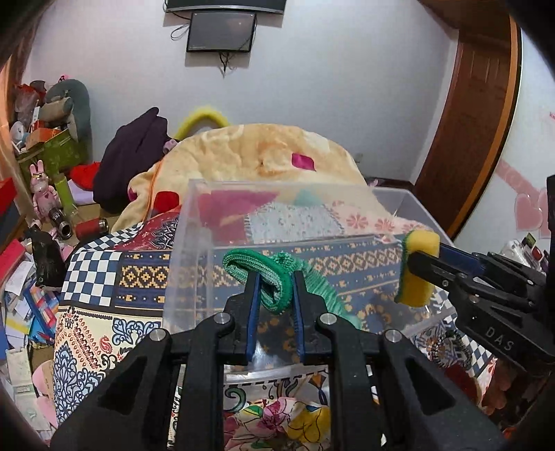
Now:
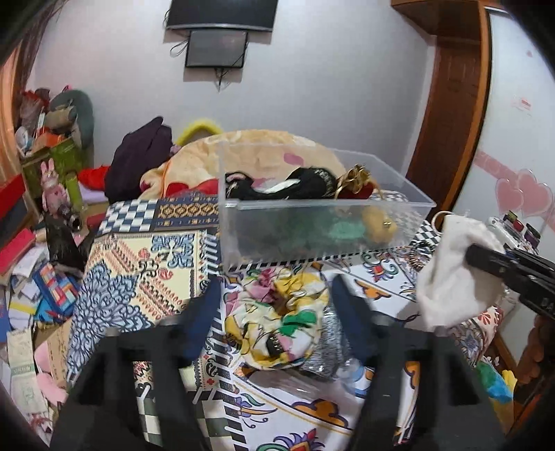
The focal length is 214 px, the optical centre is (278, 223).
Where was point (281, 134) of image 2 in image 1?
[289, 130]
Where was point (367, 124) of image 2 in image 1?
[383, 117]
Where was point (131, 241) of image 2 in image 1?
[91, 323]
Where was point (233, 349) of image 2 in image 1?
out of view
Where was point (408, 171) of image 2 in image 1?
[422, 168]
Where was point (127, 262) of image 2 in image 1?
[89, 352]
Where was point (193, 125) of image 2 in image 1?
[196, 113]
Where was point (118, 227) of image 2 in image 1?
[78, 295]
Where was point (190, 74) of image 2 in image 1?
[193, 59]
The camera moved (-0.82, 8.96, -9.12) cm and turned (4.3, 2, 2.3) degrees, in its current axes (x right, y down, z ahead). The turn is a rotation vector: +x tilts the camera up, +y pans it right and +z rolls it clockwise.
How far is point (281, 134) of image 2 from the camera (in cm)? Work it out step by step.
Match in image 1: (289, 130)
Lens distortion: too large to triangulate
Depth by eye ~ 84.7 cm
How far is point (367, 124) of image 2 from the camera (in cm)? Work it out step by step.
Match in image 1: (383, 117)
Lens distortion: too large to triangulate
Depth by eye ~ 171.4 cm
